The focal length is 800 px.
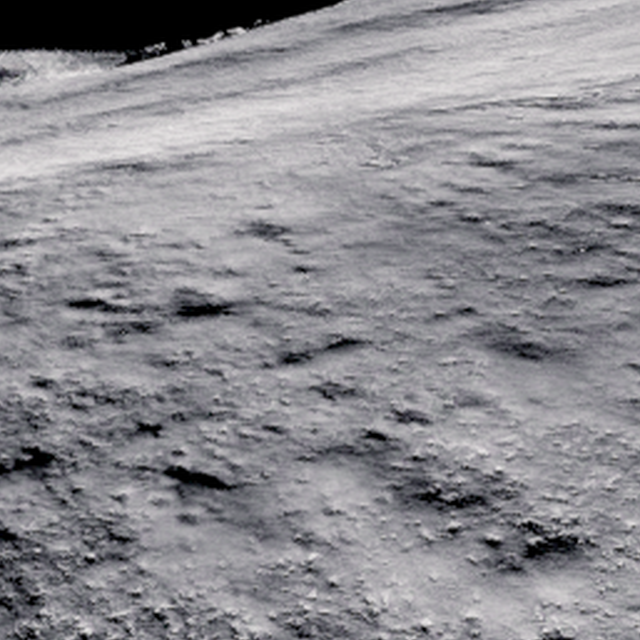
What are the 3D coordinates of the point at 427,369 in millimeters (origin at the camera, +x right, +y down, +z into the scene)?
(1268, 505, 10162)

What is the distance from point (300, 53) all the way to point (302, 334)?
1668 inches

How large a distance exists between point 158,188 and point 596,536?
46.4ft

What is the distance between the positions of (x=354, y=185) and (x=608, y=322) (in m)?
7.25

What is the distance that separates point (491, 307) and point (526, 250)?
1.76 meters

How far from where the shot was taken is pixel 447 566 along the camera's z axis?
7592mm

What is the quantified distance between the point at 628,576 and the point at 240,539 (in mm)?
3416

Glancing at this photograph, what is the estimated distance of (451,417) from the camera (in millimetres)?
9311

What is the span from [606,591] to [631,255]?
596cm

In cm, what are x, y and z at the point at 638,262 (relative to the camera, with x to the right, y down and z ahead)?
(441, -90, 1153)

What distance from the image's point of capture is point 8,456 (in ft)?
32.8

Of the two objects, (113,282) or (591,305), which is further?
(113,282)

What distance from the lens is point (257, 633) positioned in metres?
7.31

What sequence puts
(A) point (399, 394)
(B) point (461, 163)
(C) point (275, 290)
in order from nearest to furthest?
(A) point (399, 394), (C) point (275, 290), (B) point (461, 163)

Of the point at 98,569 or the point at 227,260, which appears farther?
the point at 227,260

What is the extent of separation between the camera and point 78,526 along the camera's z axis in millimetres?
8754

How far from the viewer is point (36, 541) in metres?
8.67

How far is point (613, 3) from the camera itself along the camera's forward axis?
134 feet

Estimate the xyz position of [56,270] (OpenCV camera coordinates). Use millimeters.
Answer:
(-5049, -1008, 14981)

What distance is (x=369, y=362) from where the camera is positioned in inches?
414

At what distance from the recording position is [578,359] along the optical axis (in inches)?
387

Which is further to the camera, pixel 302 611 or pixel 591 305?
pixel 591 305

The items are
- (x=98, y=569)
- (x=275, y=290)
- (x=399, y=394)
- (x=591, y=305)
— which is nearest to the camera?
(x=98, y=569)
